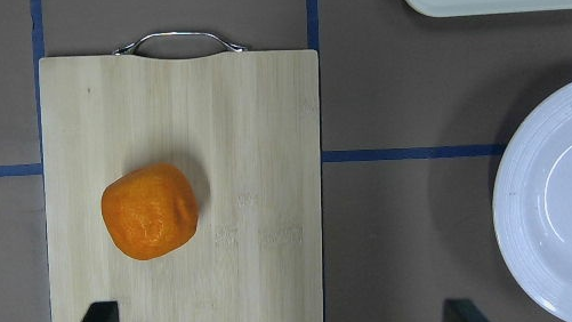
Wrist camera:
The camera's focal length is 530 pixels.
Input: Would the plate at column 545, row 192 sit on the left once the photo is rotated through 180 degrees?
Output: yes
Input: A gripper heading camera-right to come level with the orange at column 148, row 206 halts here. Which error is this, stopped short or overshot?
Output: overshot
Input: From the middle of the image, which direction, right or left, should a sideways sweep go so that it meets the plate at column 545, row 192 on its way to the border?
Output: right
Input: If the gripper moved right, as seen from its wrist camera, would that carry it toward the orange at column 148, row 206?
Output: no
